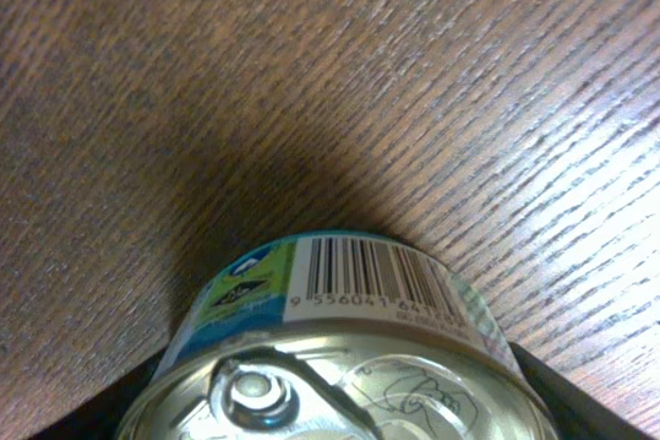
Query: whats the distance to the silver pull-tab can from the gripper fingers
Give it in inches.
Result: about 1.6 inches
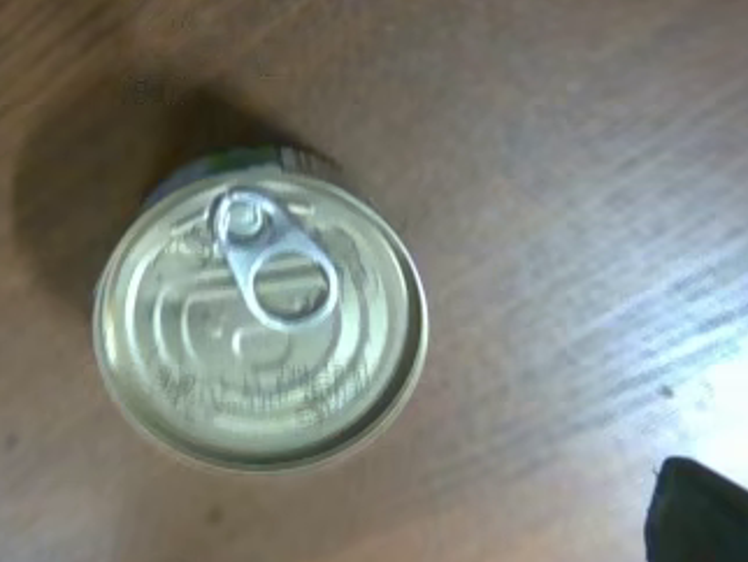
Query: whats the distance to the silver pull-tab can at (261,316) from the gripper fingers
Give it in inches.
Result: about 3.0 inches
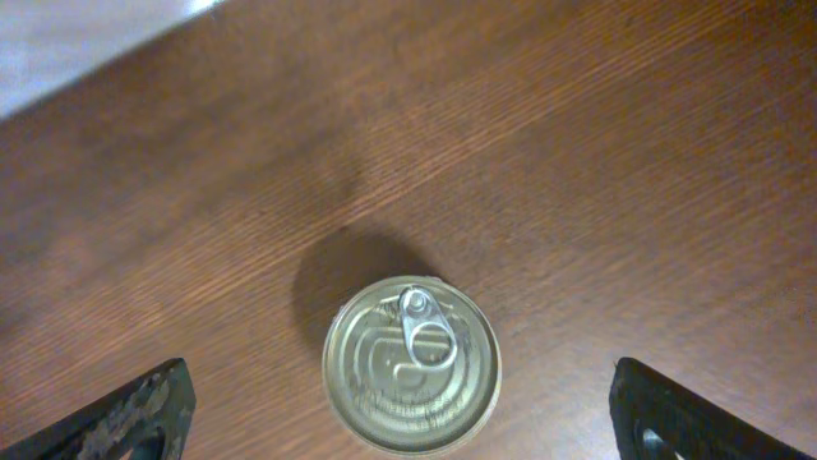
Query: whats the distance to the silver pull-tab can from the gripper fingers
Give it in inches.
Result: about 3.9 inches
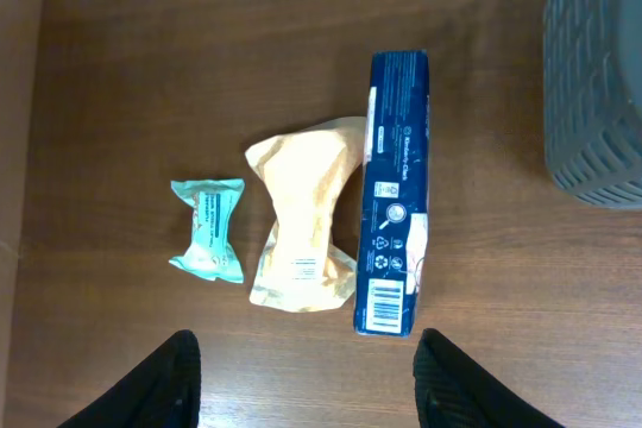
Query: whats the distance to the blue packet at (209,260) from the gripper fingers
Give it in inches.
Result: about 14.1 inches
